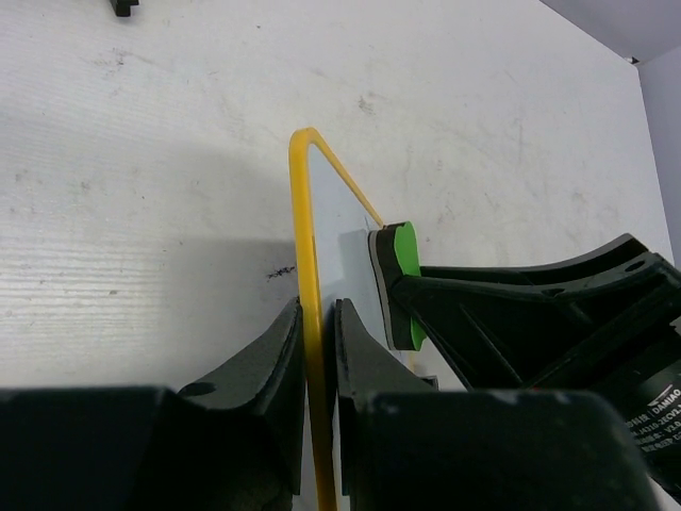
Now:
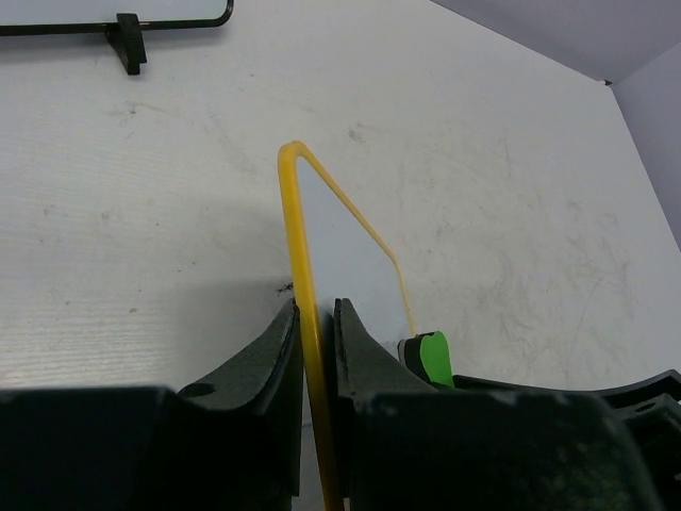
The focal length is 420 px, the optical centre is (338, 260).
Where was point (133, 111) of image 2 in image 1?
[121, 61]
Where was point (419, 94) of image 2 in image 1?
[438, 62]
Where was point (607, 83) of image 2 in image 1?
[633, 61]
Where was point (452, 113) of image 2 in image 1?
[470, 87]
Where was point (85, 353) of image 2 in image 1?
[60, 337]
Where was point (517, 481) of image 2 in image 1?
on the gripper
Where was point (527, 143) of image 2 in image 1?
[542, 125]
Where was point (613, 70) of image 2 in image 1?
[642, 49]
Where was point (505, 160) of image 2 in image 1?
[518, 143]
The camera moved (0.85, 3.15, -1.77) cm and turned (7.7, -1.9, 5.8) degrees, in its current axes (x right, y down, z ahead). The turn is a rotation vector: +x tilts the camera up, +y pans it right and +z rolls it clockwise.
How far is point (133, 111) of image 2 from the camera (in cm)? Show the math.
In image 1: (121, 61)
Lens distortion: small
Corrected for the turn = (121, 61) rotated by (-7.7, 1.9, -5.8) degrees = (133, 149)
Shift in y = 149 - 111 = 38 px
Pixels from centre = 149 - 260 = -111 px
Depth = (focal length × move down - pixels from centre × move ahead) / shift = (420 × 3.15 - (-111) × (-1.77)) / 38 = (1323 - 196.47) / 38 = 1126.53 / 38 = 29.6 cm
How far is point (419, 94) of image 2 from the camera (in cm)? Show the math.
In image 1: (438, 62)
Lens distortion: small
Corrected for the turn = (438, 62) rotated by (-7.7, 1.9, -5.8) degrees = (430, 117)
Shift in y = 117 - 94 = 23 px
Pixels from centre = 117 - 260 = -143 px
Depth = (focal length × move down - pixels from centre × move ahead) / shift = (420 × 3.15 - (-143) × (-1.77)) / 23 = (1323 - 253.11) / 23 = 1069.89 / 23 = 46.5 cm
